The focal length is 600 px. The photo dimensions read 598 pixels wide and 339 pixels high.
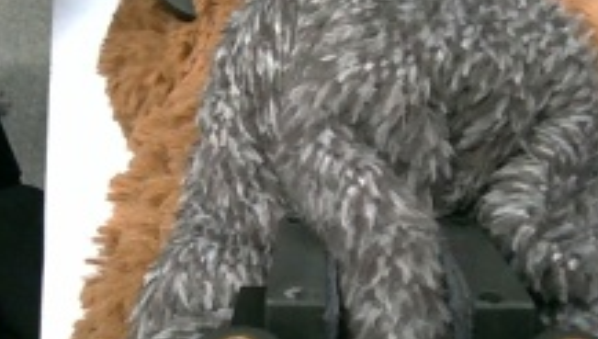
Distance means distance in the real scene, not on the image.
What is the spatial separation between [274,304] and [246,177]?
3.6 cm

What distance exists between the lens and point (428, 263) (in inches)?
3.19

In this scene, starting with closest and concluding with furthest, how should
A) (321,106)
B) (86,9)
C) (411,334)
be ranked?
(411,334) → (321,106) → (86,9)

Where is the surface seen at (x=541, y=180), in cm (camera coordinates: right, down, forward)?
(4.0, 0.2, 9.8)

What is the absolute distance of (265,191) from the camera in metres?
0.10

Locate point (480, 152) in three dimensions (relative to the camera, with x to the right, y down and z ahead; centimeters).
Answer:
(3.1, -0.3, 10.2)

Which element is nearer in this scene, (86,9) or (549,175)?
(549,175)

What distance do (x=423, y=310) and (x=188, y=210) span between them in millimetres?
55

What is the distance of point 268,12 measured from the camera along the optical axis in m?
0.12

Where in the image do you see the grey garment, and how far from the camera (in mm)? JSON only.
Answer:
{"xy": [392, 114], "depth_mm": 93}

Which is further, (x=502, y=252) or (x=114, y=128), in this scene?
(x=114, y=128)

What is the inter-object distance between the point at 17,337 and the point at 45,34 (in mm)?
1333

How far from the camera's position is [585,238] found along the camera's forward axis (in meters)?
0.09

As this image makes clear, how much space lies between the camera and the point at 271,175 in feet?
0.34

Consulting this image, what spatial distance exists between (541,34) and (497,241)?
4.5 centimetres

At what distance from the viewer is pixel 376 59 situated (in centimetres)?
9.6

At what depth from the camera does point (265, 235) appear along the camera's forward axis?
3.95 inches

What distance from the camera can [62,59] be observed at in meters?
0.34
